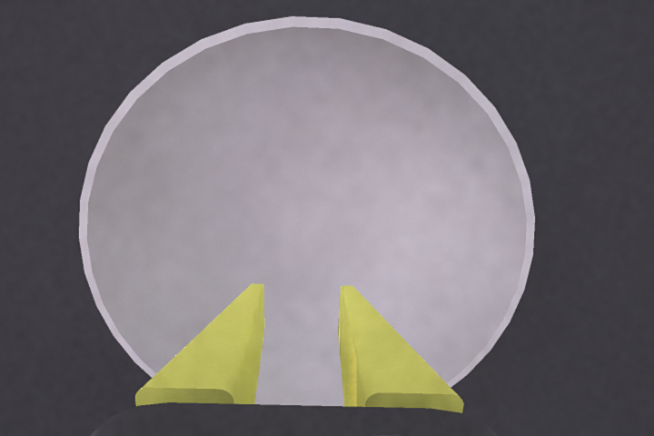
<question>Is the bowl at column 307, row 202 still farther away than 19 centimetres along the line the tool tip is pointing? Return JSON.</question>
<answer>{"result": false}</answer>
